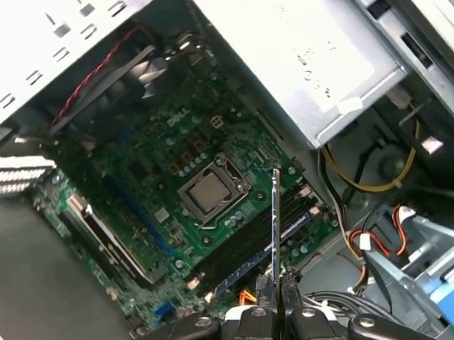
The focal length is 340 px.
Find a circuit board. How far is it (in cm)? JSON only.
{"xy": [180, 183], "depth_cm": 36.0}
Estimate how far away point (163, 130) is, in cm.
36.1
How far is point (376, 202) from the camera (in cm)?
36.8
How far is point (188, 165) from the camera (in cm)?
36.0
